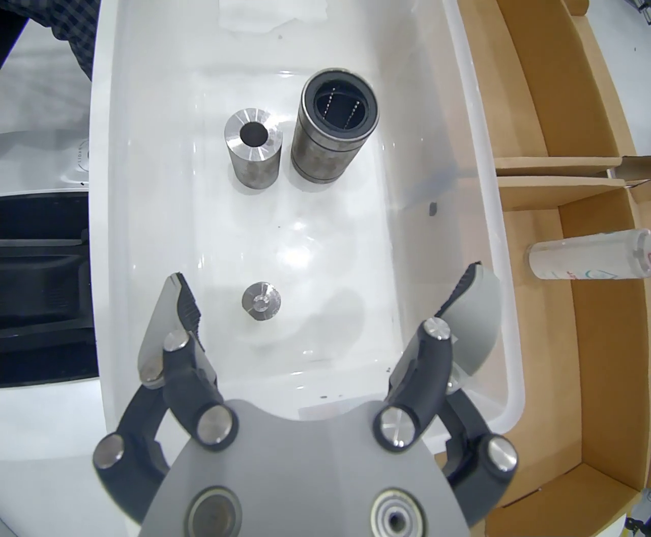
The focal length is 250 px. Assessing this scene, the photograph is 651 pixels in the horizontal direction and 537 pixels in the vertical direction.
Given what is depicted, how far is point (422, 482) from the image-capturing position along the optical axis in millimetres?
47

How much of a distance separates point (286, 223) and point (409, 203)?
0.11m

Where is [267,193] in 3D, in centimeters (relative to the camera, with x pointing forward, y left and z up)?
(21.2, 4.1, 5.6)

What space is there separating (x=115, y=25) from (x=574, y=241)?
1.217 ft

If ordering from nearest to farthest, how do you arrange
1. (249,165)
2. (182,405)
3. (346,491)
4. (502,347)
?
1. (346,491)
2. (182,405)
3. (502,347)
4. (249,165)

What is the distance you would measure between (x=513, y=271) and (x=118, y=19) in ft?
1.19

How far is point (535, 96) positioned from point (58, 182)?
707 millimetres

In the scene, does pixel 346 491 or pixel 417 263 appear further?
pixel 417 263

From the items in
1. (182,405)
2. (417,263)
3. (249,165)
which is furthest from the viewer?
(417,263)

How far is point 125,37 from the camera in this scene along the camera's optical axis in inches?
4.57

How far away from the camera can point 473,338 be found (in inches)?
3.31

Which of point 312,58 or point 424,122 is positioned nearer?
point 424,122

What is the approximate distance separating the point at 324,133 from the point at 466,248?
11.4 centimetres

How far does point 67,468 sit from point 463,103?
2.376 ft

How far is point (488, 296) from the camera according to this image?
0.286ft

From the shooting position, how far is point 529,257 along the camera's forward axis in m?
0.24

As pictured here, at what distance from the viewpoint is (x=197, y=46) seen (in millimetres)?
188

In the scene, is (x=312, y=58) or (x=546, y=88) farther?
(x=546, y=88)

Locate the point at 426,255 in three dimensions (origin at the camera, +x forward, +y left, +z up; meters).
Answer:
(0.188, -0.088, 0.003)

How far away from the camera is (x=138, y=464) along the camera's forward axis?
63 mm

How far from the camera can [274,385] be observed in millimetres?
202

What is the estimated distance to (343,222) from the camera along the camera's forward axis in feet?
0.73

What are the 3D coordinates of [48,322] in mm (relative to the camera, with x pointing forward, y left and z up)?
(427, 493, -119)
